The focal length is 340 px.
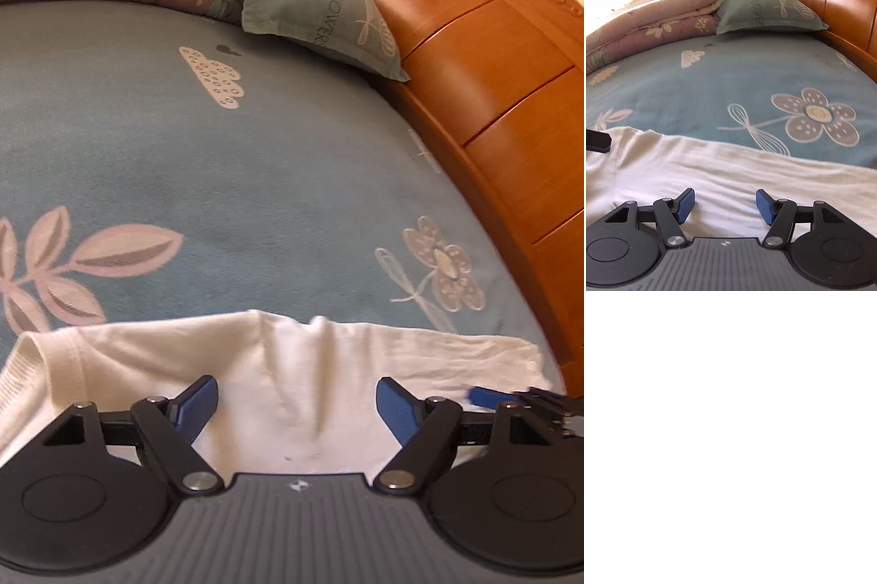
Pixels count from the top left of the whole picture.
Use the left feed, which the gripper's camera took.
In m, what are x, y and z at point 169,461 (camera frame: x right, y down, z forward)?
(-0.028, 0.038, 0.065)

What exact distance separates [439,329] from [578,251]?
0.494 meters

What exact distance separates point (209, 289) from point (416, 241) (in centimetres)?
28.8

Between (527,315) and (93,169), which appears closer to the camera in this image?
(93,169)

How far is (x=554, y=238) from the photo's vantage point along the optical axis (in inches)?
20.94

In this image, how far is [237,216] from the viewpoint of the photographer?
0.226 meters

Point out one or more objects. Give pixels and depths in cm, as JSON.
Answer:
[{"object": "blue flowered bed", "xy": [167, 170], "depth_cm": 21.0}]

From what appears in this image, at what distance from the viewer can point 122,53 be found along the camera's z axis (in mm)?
252

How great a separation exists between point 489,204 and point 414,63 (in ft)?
1.265

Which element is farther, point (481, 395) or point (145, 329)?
point (481, 395)

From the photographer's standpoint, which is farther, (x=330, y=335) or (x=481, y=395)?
(x=481, y=395)

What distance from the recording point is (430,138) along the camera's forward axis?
645 millimetres

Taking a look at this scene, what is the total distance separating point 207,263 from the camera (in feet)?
0.633

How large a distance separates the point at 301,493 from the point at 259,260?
0.574ft

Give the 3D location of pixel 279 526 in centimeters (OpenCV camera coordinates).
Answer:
(-0.2, 4.0, 4.7)

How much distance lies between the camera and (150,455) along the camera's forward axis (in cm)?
7.1

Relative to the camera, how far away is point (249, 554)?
40mm

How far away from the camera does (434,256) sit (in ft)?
1.294
